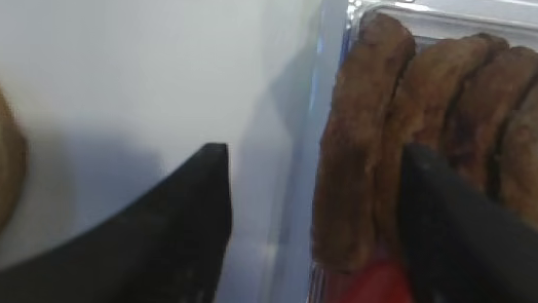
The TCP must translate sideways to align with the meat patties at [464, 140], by 1.9 inches to the right.
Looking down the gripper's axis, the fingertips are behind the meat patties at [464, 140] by 1.5 inches.
